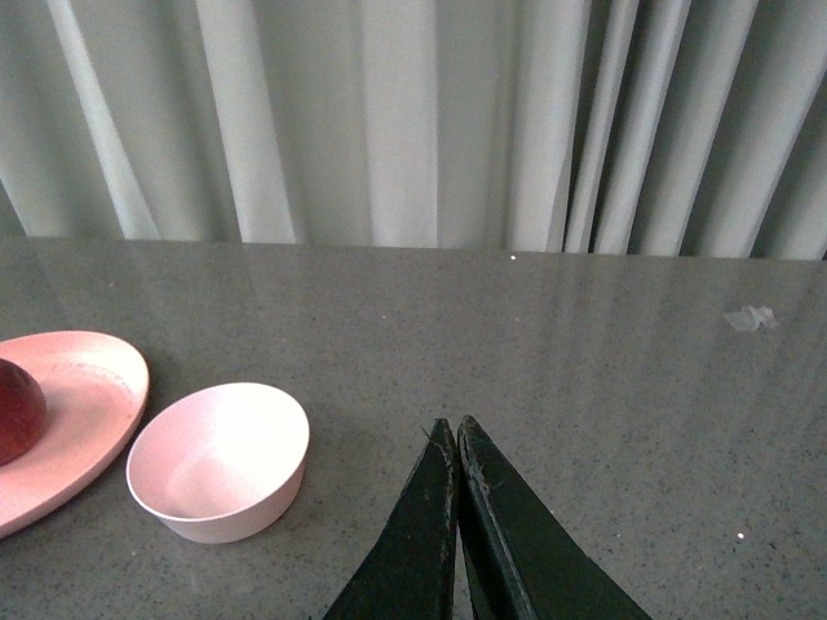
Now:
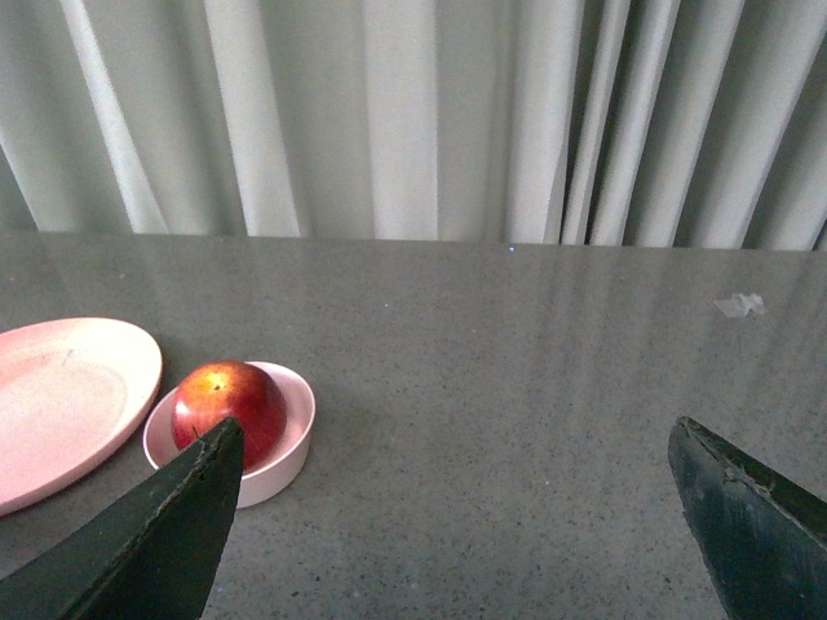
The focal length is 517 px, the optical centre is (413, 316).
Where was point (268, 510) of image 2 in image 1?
[258, 542]
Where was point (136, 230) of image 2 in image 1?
[127, 236]
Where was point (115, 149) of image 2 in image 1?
[105, 152]
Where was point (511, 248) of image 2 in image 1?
[512, 257]
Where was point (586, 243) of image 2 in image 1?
[589, 251]
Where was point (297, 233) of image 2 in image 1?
[293, 239]
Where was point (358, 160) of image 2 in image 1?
[356, 165]
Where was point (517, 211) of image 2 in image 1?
[519, 218]
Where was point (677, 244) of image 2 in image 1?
[684, 253]
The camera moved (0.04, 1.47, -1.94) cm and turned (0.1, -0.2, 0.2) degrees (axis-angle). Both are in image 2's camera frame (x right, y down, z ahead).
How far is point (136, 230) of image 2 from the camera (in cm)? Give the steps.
In image 1: (127, 236)
Lens distortion: small
Corrected for the turn = (127, 236) rotated by (-0.1, 0.2, -0.2) degrees = (129, 238)
Disparity in y = 238 - 230 = 8 px, too small to triangulate
Estimated depth ~ 76.4 cm
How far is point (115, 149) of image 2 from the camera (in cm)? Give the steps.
In image 1: (105, 152)
Lens distortion: small
Corrected for the turn = (105, 152) rotated by (-0.1, 0.2, -0.2) degrees = (107, 154)
Disparity in x = 107 - 115 = -8 px, too small to triangulate
Estimated depth ~ 68.4 cm
